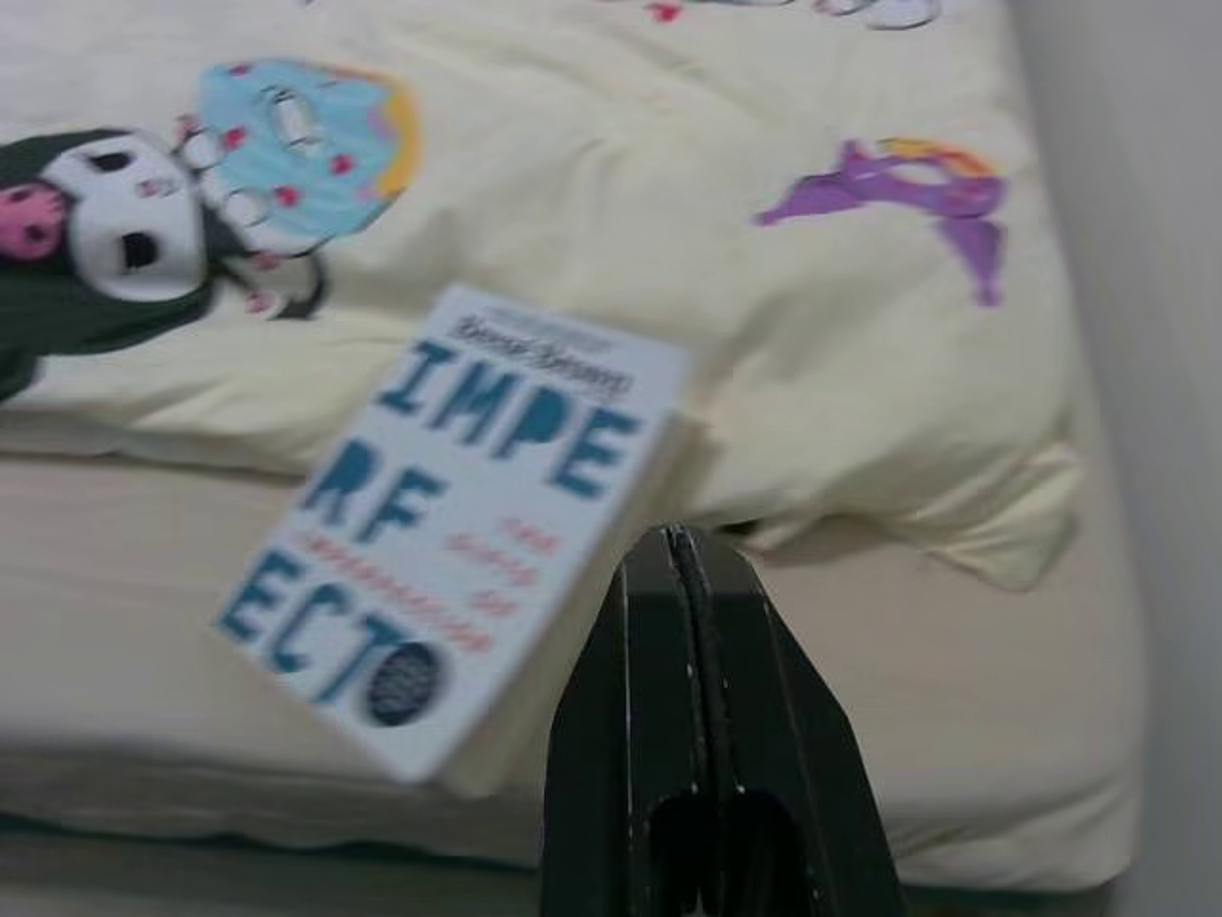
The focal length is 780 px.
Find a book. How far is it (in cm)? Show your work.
Location: (455, 522)
Edge pixels: (338, 730), (598, 325)
Apparent size = sqrt((598 - 338)^2 + (730 - 325)^2) = 481 px
True size: about 19.8 cm
Depth = focal length * true size / apparent size = 780 * 19.8 / 481 = 32.1 cm
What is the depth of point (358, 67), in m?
0.439
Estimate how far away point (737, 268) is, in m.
0.379
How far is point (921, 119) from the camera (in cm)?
43.6
